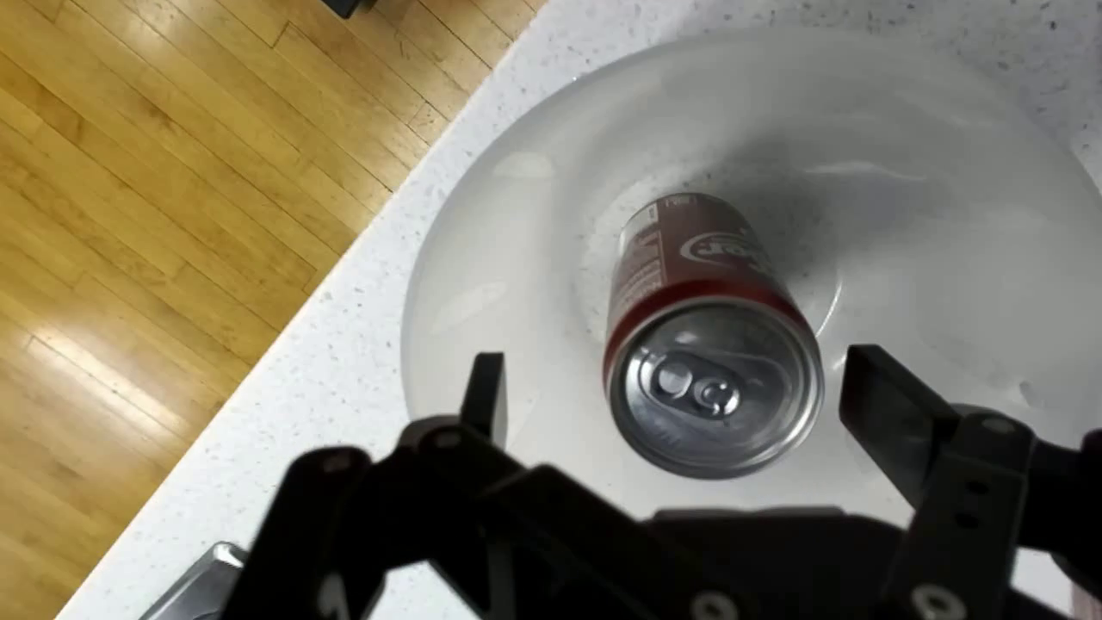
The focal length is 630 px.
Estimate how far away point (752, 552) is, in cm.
9.0
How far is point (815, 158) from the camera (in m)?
0.229
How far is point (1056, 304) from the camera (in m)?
0.207
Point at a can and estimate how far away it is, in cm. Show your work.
Position in the image: (713, 364)
Edge pixels: (606, 395), (784, 288)
Span in the image = √((784 - 606)² + (395 - 288)²) = 208 px
Physical span ≈ 5.2 cm
Depth = focal length · physical span / span in the image = 630 · 5.2 / 208 = 15.8 cm
